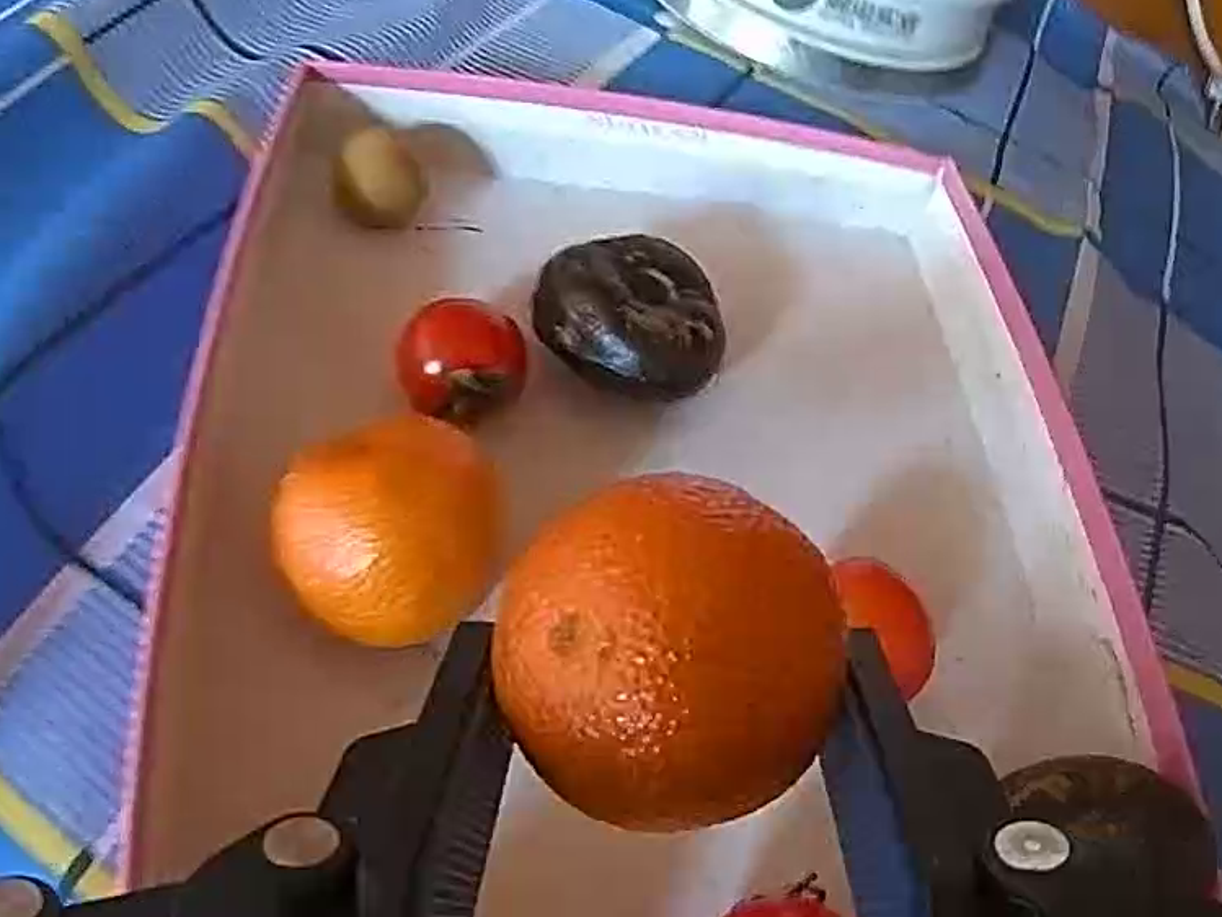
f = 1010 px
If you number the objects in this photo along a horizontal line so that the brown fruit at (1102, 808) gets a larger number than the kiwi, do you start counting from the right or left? left
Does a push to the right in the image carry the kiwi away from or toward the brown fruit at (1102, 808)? toward
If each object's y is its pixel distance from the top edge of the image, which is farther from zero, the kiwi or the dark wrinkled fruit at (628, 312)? the dark wrinkled fruit
